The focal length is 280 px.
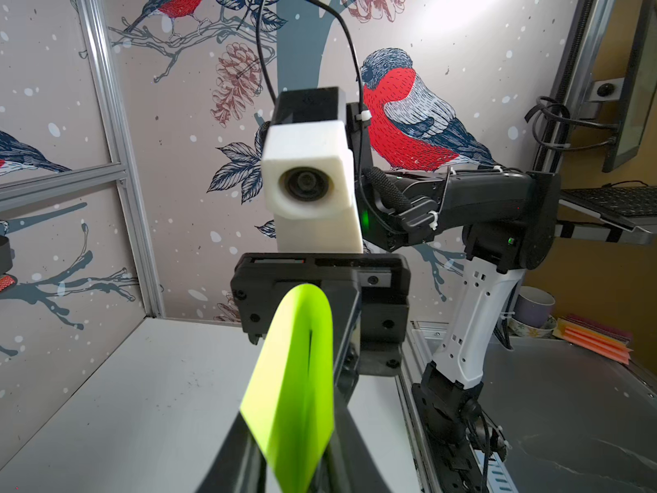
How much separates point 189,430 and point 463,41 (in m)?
0.91

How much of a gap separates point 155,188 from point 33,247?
287mm

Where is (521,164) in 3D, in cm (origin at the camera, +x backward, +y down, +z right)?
(-69.4, -18.0, 44.0)

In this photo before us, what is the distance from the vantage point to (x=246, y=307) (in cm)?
16.5

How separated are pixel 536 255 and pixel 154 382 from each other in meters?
0.75

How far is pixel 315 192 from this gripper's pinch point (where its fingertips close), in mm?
71

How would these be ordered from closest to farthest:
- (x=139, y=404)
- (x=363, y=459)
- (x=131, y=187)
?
(x=363, y=459)
(x=139, y=404)
(x=131, y=187)

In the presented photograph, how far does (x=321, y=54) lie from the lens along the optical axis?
598mm

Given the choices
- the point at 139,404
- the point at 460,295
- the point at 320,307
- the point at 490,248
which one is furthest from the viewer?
the point at 139,404

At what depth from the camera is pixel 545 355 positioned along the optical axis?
772 millimetres

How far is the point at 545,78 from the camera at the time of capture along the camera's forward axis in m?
0.63

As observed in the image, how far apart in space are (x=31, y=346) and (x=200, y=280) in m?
0.39

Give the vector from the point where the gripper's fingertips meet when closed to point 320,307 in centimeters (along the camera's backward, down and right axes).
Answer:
(-1.0, -2.7, 0.8)

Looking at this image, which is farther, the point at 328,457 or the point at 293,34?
the point at 293,34

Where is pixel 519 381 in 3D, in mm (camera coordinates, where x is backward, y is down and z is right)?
(-692, 287, 428)

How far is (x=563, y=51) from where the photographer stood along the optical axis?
61.0 cm

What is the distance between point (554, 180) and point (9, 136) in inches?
33.58

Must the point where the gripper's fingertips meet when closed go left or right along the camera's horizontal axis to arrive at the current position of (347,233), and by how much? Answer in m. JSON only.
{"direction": "right", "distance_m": 0.020}

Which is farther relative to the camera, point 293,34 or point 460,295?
point 293,34

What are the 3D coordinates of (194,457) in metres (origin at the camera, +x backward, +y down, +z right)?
(-0.470, 0.348, -0.239)

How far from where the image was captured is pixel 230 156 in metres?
0.67

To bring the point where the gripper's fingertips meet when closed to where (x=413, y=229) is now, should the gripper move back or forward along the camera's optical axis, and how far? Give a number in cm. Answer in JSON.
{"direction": "forward", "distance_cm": 14.4}

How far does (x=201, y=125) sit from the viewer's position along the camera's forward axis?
0.65 meters

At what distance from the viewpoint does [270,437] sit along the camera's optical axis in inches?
2.58

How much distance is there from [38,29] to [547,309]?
4.170 ft

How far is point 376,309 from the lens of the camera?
16.2 centimetres
